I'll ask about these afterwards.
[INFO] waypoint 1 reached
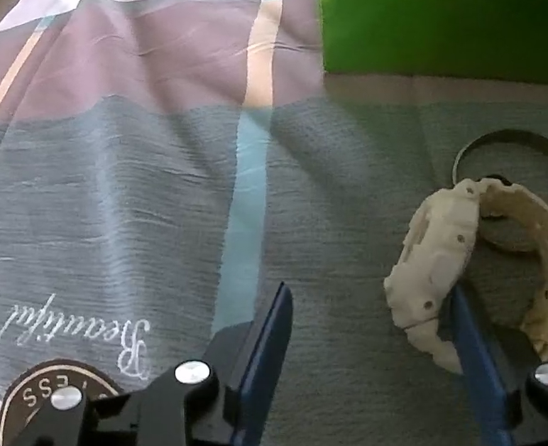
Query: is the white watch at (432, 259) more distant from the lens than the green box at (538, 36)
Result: nope
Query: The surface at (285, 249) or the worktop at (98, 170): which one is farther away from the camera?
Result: the worktop at (98, 170)
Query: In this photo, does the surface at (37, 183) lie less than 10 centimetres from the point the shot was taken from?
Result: nope
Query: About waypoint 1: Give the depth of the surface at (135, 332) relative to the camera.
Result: 15.7 centimetres
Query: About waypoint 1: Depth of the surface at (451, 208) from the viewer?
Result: 12.0 centimetres
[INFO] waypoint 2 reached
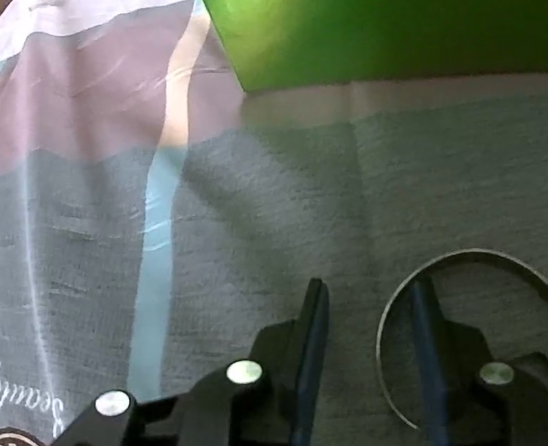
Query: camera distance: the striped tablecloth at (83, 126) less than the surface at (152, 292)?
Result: nope
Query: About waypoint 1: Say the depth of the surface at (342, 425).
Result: 13.0 centimetres
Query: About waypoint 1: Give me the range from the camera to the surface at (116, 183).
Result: 18.7 centimetres
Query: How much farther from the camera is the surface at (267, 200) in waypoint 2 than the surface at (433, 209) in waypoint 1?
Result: 3.6 centimetres
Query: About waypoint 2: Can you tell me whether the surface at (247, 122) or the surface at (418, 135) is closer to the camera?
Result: the surface at (418, 135)
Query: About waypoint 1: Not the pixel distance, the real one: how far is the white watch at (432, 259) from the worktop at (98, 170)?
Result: 15.6 centimetres
